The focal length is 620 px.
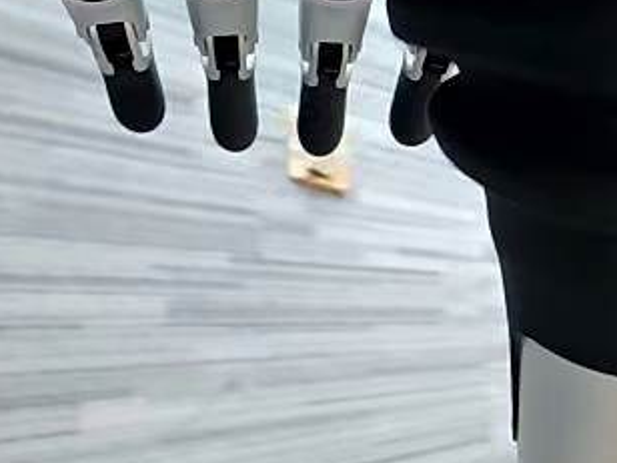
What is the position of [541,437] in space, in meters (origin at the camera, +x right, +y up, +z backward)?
(0.027, -0.024, -0.072)

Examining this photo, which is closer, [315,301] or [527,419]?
[527,419]

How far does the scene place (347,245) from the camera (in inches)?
36.52

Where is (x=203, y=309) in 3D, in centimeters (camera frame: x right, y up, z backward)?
(-12.6, -9.4, -74.0)

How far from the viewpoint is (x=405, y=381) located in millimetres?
963

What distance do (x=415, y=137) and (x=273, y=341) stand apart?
2.186ft

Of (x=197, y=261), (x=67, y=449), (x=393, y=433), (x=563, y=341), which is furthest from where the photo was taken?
(x=393, y=433)

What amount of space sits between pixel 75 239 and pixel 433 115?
638 millimetres

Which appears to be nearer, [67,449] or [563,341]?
[563,341]

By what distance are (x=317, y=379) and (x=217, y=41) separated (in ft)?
2.392

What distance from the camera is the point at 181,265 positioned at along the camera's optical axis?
0.731 meters

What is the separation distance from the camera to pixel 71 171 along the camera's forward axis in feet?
2.163

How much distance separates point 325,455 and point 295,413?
77 millimetres

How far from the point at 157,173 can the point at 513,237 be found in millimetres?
699

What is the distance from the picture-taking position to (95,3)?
0.133m

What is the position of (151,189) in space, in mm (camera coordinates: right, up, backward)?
(-183, 48, -721)

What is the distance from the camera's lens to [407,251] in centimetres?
101.5

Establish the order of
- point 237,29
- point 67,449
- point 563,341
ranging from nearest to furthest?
point 563,341, point 237,29, point 67,449

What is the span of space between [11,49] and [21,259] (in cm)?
21.8

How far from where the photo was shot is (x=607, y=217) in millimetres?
54

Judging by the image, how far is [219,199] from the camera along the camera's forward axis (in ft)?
2.575

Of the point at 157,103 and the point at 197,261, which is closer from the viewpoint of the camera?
the point at 157,103

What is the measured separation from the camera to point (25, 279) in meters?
0.607
